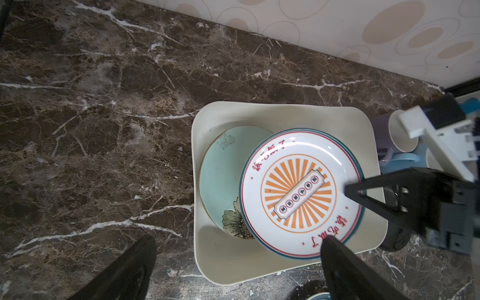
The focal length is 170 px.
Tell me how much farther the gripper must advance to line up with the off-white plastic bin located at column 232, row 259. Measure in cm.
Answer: approx. 12.7 centimetres
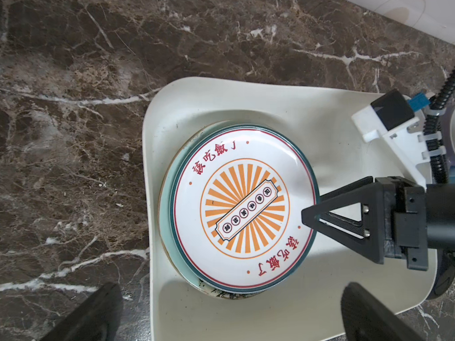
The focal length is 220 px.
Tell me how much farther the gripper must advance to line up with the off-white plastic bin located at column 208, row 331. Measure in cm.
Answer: approx. 8.7 centimetres
